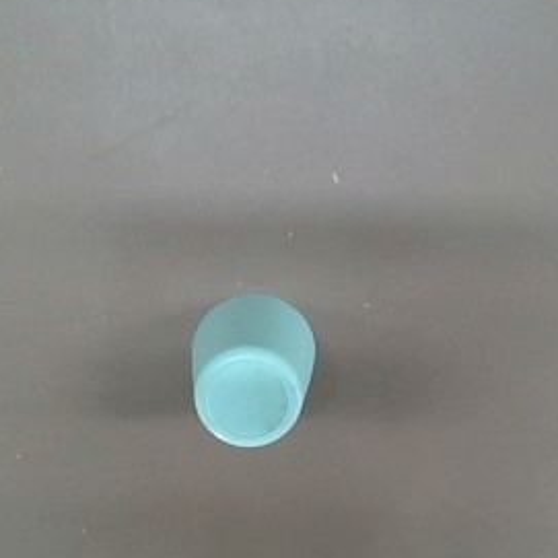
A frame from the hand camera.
the pale mint-green tapered tumbler at (254, 344) camera distance (cm) = 41.6
gripper opening for the pale mint-green tapered tumbler at (254, 344) (cm) = 6.6
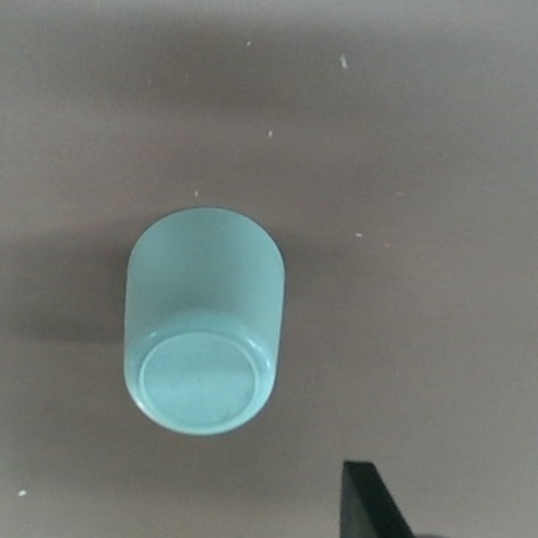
the pale mint-green tapered tumbler at (205, 269) camera distance (cm) = 24.6
